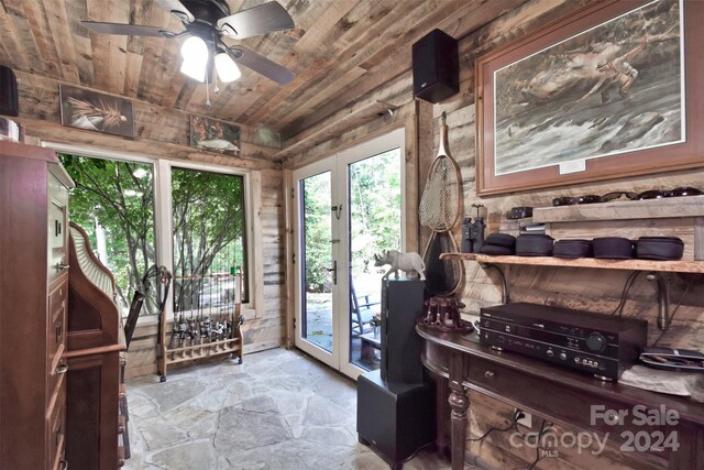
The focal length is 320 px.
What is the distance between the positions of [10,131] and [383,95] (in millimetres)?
2229

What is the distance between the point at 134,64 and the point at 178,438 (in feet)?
9.21

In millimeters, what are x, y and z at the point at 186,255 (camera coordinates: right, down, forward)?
(-1816, 229, 3490)

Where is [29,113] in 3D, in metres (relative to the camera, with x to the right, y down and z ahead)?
(-2.71, -1.01, 2.67)

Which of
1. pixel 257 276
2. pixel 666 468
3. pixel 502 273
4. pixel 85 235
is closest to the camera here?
pixel 666 468

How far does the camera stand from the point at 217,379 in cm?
307

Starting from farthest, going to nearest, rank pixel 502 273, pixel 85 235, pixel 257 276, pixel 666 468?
1. pixel 257 276
2. pixel 85 235
3. pixel 502 273
4. pixel 666 468

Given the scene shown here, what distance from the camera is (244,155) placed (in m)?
3.80

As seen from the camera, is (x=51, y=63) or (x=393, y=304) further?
(x=51, y=63)

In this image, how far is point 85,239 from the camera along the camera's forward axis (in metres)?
2.11

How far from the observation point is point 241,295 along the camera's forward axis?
372 cm

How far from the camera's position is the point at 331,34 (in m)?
2.14

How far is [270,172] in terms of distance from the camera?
13.0 ft

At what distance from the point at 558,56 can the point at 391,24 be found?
1.04m

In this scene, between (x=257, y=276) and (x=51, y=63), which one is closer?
(x=51, y=63)

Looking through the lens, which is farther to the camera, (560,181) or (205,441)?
(205,441)

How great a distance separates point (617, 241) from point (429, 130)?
1384 millimetres

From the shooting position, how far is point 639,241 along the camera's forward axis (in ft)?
3.59

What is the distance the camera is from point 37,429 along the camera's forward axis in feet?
3.07

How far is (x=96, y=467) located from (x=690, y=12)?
3063mm

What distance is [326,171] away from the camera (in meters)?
3.33

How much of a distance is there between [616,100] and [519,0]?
777mm

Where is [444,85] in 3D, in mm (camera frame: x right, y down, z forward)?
(560, -902, 1918)
